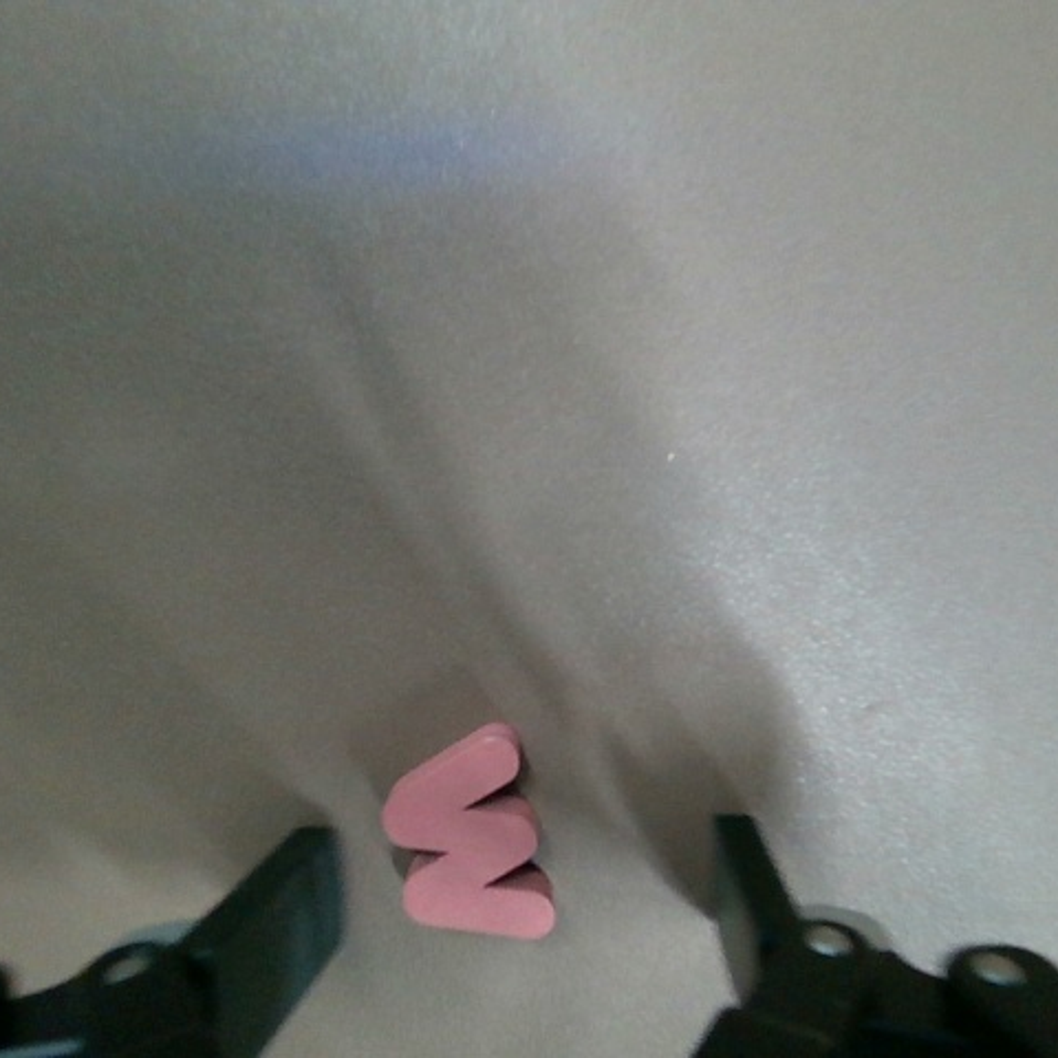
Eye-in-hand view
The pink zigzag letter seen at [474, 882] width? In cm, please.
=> 2.0
